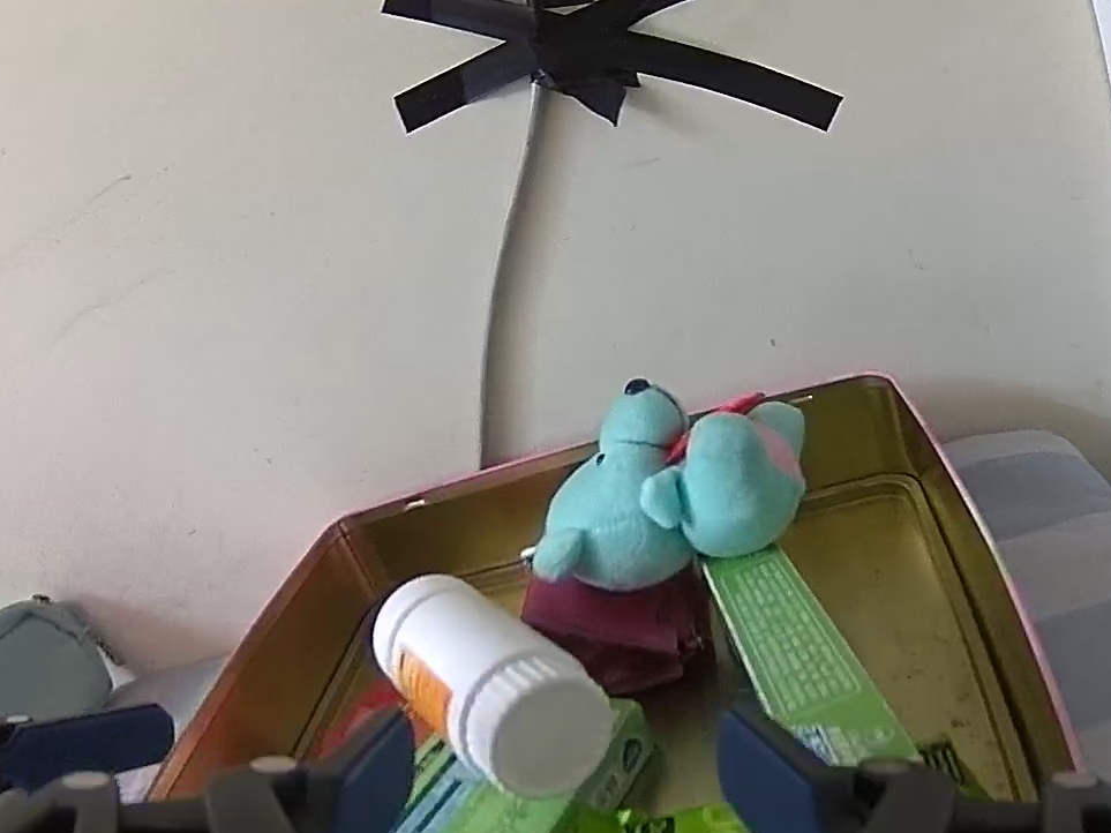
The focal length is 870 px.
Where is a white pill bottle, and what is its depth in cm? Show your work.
Position in the image: (518, 708)
Opposite edges: (450, 743), (529, 628)
Apparent size = √((529 − 450)² + (743 − 628)²) = 140 px
True size ≈ 4.5 cm
Depth = focal length × true size / apparent size = 870 × 4.5 / 140 = 28.0 cm
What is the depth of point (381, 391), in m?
0.426
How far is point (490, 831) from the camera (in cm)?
27.4
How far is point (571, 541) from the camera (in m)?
0.321
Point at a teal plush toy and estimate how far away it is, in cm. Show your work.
Position in the image: (601, 537)
Opposite edges: (601, 587), (670, 396)
Apparent size = √((670 − 601)² + (587 − 396)²) = 203 px
True size ≈ 7.8 cm
Depth = focal length × true size / apparent size = 870 × 7.8 / 203 = 33.4 cm
